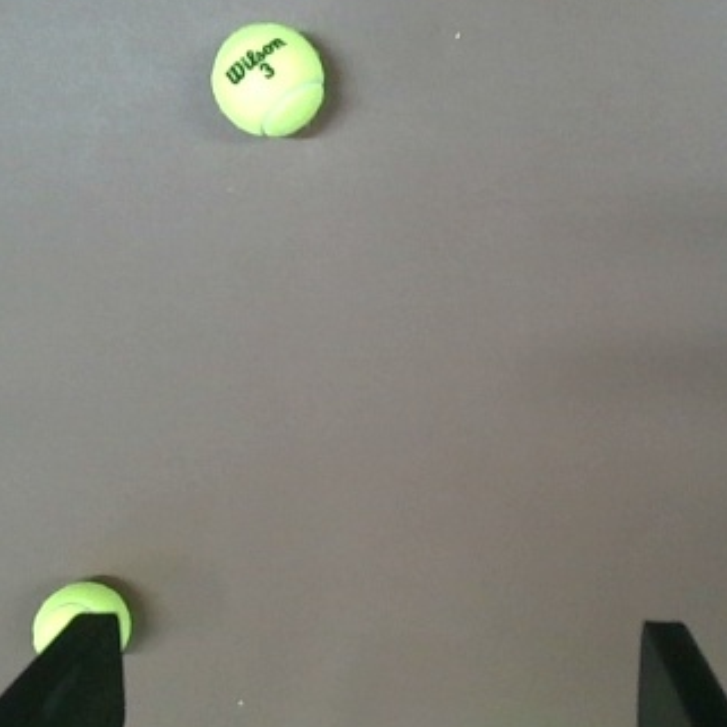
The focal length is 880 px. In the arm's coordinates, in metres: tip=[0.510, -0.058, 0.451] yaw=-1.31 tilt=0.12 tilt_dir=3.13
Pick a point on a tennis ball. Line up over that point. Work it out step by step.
Tennis ball: at (266, 66)
Going straight down, the gripper lands at: (443, 295)
Offset right in the image ≈ -0.100 m
Offset up in the image ≈ 0.149 m
Image right, in the arm's axes = (cos(yaw), sin(yaw)) = (cos(-1.31), sin(-1.31)) = (0.258, -0.966)
Image up, in the arm's axes = (-sin(yaw), cos(yaw)) = (0.966, 0.258)
Move = offset right × image right + offset up × image up = -0.100 × (0.258, -0.966) + 0.149 × (0.966, 0.258) = (0.118, 0.135) m
Target = tip + move = (0.510, -0.058) + (0.118, 0.135) = (0.628, 0.077) m
Length of the move = √(0.118² + 0.135²) = 0.179 m
Lined up already (within 0.02 m)? 0.179 ≥ 0.02, so no
